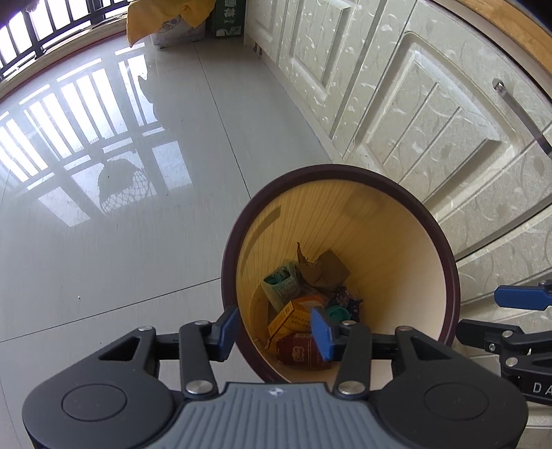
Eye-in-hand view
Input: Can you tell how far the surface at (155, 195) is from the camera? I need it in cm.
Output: 52.4
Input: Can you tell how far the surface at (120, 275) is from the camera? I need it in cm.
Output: 45.2
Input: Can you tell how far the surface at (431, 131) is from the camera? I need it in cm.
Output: 27.5
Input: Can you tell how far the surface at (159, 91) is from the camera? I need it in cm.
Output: 66.2
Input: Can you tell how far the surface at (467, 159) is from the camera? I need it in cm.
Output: 23.7
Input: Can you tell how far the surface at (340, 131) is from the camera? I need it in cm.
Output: 49.1
